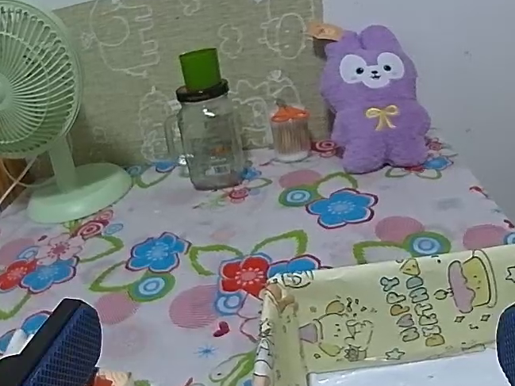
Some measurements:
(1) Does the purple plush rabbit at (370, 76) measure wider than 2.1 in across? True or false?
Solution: true
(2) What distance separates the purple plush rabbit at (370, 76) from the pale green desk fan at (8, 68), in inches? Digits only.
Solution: 18.4
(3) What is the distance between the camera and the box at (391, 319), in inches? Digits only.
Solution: 11.9
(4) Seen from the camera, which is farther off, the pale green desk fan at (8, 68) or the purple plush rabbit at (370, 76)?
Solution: purple plush rabbit
